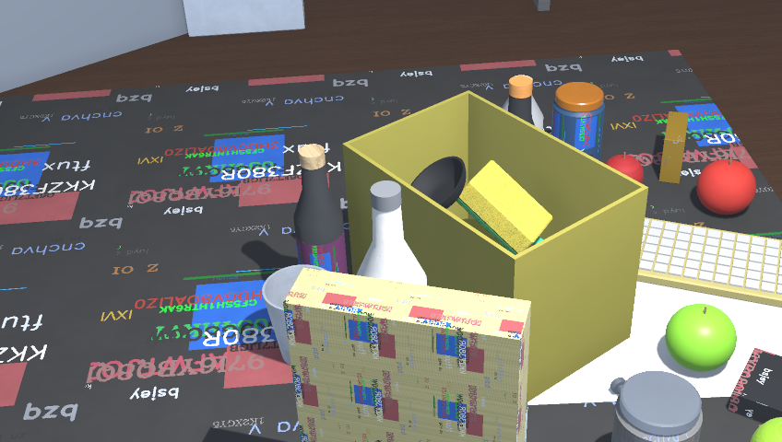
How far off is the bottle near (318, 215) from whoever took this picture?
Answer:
1.24 meters
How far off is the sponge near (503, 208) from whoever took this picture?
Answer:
1.22 meters
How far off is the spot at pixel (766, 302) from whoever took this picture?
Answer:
1.31 meters
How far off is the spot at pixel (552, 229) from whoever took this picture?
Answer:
1.31 meters
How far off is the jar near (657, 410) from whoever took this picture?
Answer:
1.01 meters
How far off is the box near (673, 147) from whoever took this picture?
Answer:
1.51 meters
